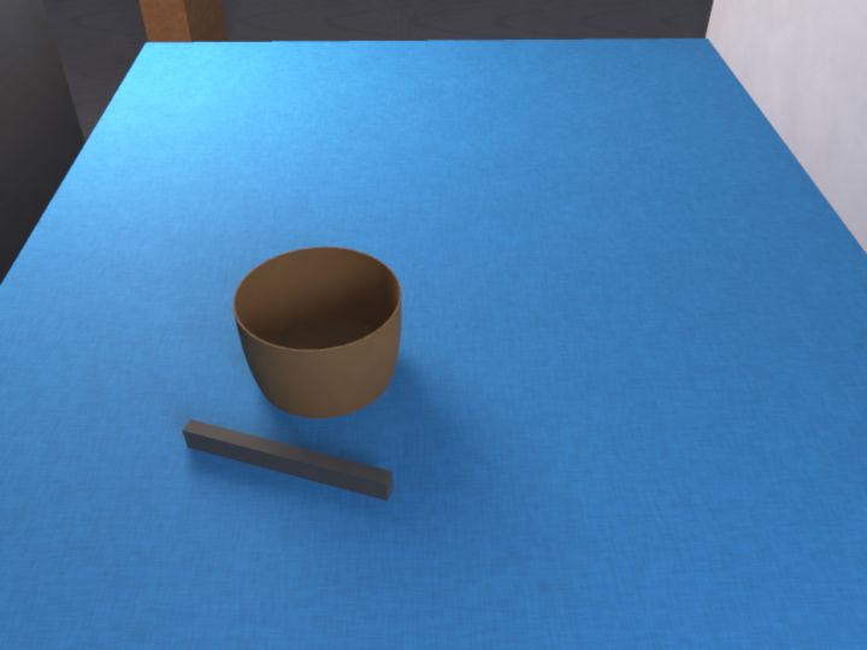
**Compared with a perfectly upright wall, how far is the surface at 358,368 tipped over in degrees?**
3

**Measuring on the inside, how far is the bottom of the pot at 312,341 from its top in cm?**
8

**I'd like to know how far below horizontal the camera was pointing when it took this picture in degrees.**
41

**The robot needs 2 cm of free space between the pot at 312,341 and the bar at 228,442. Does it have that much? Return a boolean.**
True

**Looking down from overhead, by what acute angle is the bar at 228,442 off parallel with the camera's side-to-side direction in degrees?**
18

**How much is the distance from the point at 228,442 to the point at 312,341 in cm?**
15

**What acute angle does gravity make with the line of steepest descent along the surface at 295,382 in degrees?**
4

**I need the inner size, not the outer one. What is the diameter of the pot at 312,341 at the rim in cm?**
14

